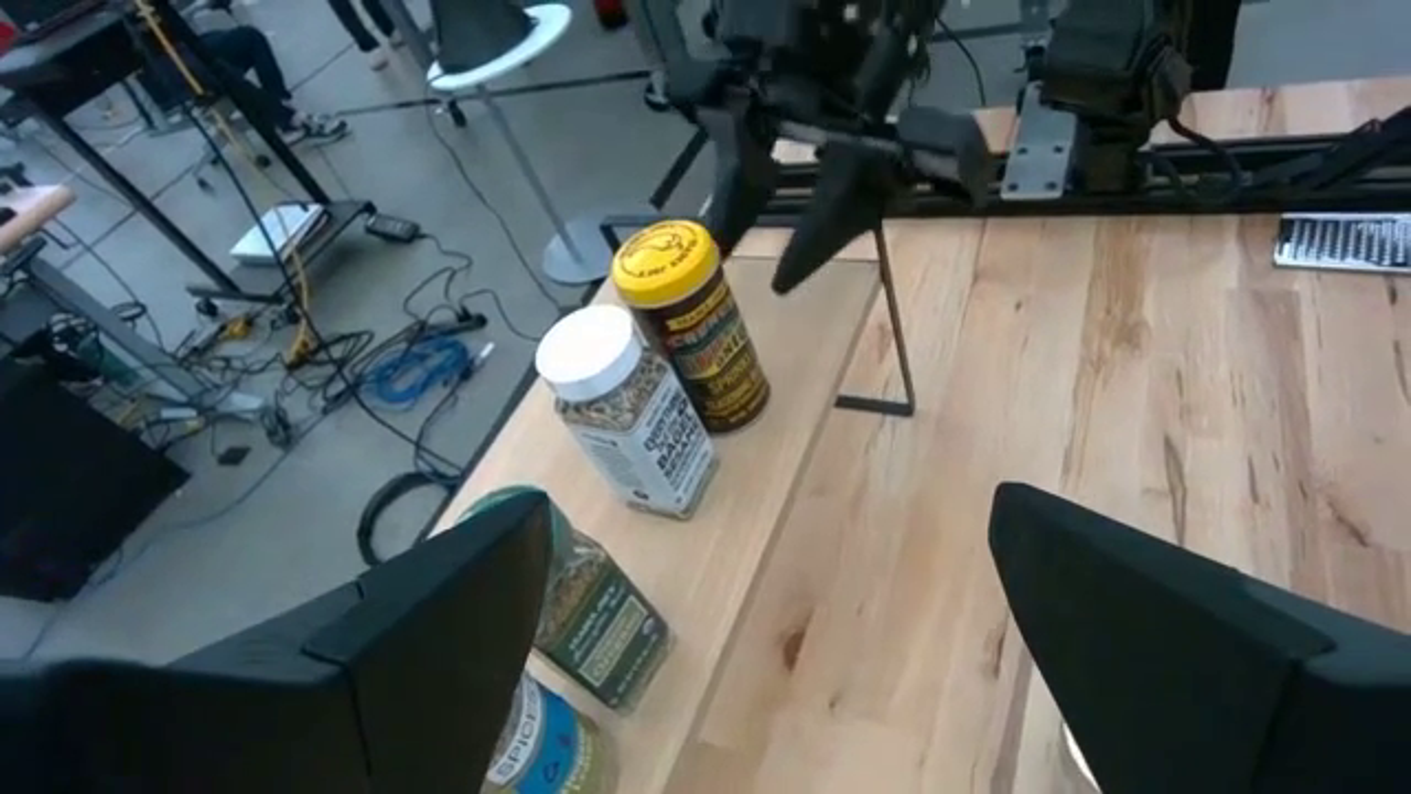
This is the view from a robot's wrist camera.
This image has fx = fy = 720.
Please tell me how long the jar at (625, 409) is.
around 11.2 centimeters

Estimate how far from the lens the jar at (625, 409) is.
I'd estimate 30.4 centimeters.

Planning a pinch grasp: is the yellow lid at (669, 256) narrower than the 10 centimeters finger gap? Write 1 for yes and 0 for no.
1

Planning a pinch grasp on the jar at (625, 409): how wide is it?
About 5.2 centimeters, judging by the image.

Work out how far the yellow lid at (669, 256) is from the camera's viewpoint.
Estimated at 32.4 centimeters.

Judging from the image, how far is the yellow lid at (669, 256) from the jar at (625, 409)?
Roughly 7.4 centimeters.

